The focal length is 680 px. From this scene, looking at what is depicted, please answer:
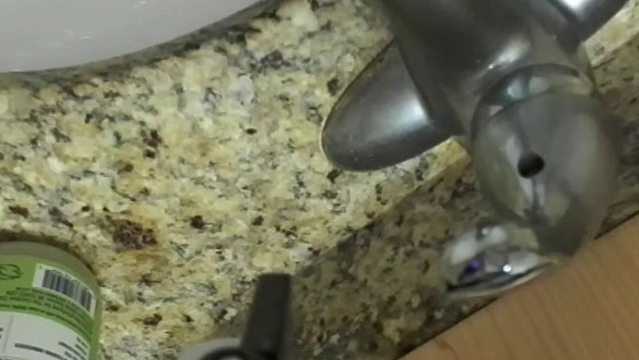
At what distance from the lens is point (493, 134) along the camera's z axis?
0.213m

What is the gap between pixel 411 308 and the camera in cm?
28.9

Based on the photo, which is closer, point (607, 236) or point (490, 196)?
point (490, 196)

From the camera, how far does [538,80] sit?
0.211m

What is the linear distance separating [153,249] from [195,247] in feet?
0.064

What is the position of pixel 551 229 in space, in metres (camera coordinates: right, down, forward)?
(0.069, 0.015, 0.197)

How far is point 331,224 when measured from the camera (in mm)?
337

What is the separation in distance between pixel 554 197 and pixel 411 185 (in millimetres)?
137

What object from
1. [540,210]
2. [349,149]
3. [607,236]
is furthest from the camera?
[349,149]

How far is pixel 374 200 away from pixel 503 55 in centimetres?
13.3

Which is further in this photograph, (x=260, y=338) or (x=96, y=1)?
(x=96, y=1)

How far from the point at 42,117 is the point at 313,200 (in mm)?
122

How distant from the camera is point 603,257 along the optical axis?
0.241m

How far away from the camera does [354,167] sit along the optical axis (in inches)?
12.10

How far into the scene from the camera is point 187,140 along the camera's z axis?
294mm

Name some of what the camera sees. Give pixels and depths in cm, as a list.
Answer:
- green soap bottle (5,349): 26.1 cm

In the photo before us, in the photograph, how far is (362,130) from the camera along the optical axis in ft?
0.946

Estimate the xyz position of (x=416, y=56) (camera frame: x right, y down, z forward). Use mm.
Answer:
(33, -41, 231)
